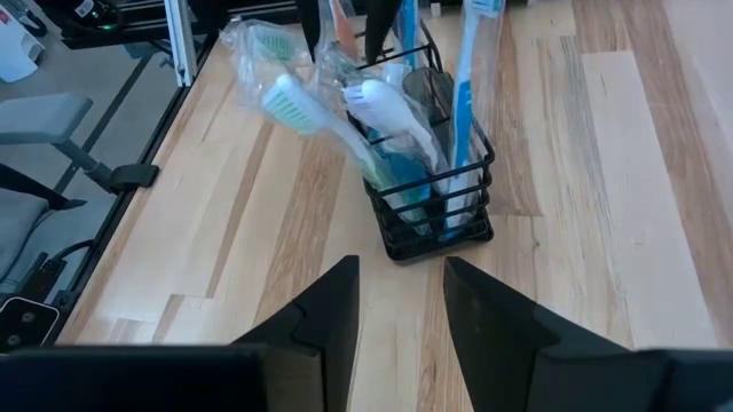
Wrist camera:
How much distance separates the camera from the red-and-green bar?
I can't answer that: there isn't a red-and-green bar in the photo.
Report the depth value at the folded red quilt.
I can't find the folded red quilt in this picture.
